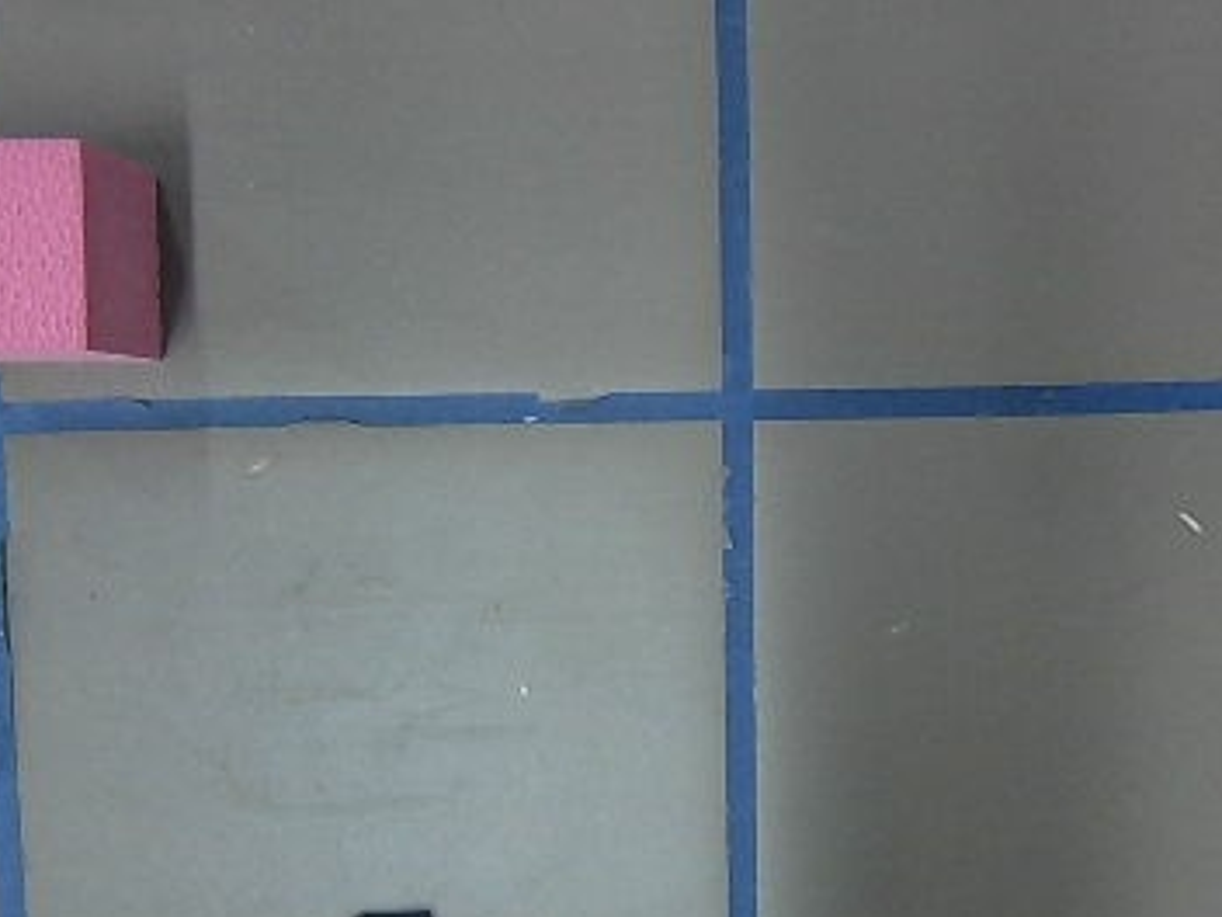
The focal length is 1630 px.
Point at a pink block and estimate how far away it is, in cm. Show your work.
Location: (12, 244)
Endpoints: (15, 140), (15, 359)
Apparent span = 359 − 140 = 219 px
Actual span ≈ 6.1 cm
Distance from the camera = focal length × actual span / apparent span = 1630 × 6.1 / 219 = 45.4 cm
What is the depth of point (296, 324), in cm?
51.7
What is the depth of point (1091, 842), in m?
0.540
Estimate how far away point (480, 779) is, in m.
0.532
